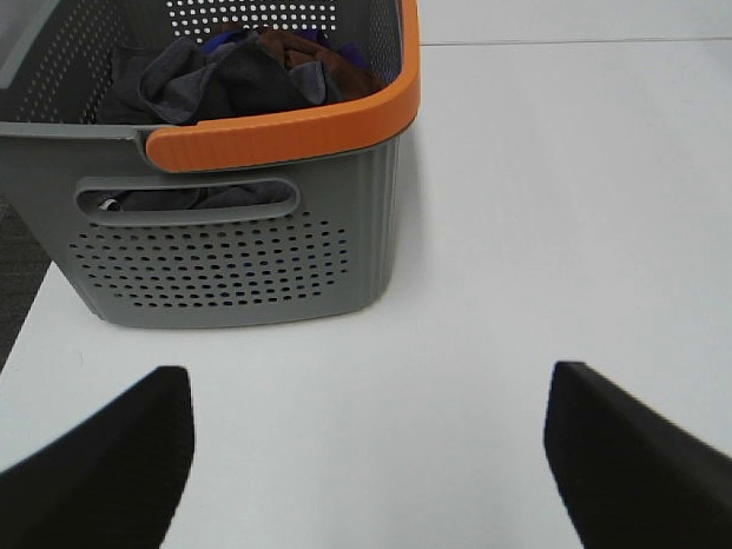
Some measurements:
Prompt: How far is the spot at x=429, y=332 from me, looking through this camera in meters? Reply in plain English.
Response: The spot at x=429, y=332 lies at roughly 0.432m from the camera.

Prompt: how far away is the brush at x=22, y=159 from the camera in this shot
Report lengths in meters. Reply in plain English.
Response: There isn't a brush in this view.

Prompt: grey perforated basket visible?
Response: yep

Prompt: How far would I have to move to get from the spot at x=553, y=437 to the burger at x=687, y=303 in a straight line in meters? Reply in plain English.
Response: The camera can't see the burger from here.

